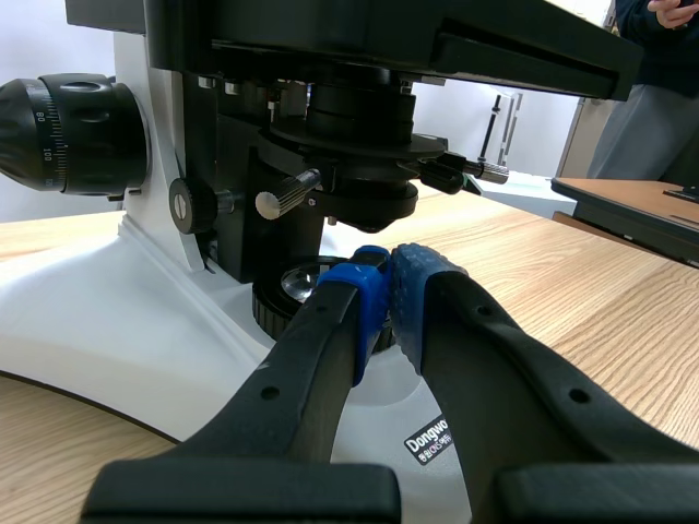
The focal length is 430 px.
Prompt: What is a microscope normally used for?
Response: It is used to magnify things too small to see clearly with the naked eye.

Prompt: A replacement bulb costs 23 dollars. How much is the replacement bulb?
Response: 23 dollars.

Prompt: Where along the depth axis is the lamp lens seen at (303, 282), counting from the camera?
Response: It's 17.6 cm away.

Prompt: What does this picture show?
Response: A black two-fingered gripper with blue fingertips reaches toward a black and white microscope on a wood-grain table, with part of a person in the background.

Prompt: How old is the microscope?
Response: The photo can't tell me that.

